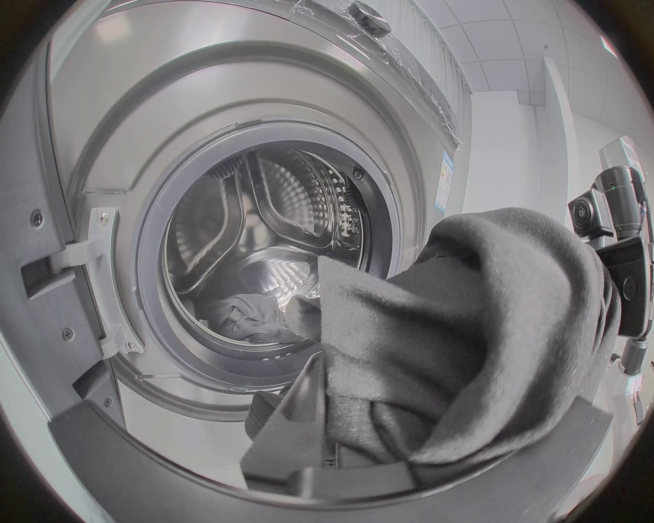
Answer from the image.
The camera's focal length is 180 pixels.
pixel (274, 307) range from camera: 36.5 centimetres.
pixel (246, 254) rearward offset from pixel (412, 120): 21.7 centimetres.
depth reading for pixel (201, 341): 18.4 centimetres.
